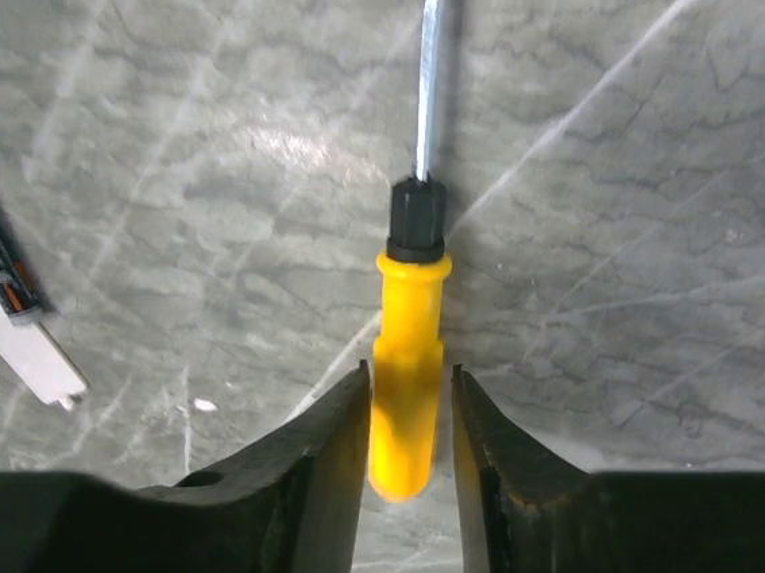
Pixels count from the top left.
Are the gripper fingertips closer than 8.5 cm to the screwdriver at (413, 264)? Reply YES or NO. YES
